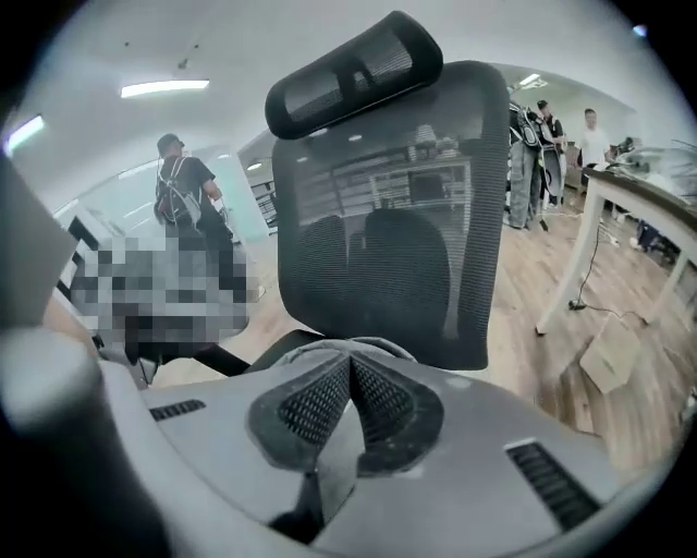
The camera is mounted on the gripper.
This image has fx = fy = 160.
Seen from the camera, the surface at (455, 349) lies further off than the surface at (300, 371) by about 14.9 cm.
Along the camera's viewing axis, the surface at (419, 126) is 18.4 cm out.
The surface at (462, 220) sits 19.3 cm from the camera.
A straight line from the surface at (398, 303) to the surface at (419, 126) would be 28.2 cm long.
The actual distance between the surface at (300, 371) and the surface at (462, 220) is close to 24.6 cm.
Between the surface at (466, 276) and the surface at (398, 303), the greater distance from the camera belongs to the surface at (398, 303).
In camera coordinates, the surface at (480, 178) has a depth of 16.4 cm.
The surface at (455, 349) lies at a distance from the surface at (466, 276) of about 12.3 cm.
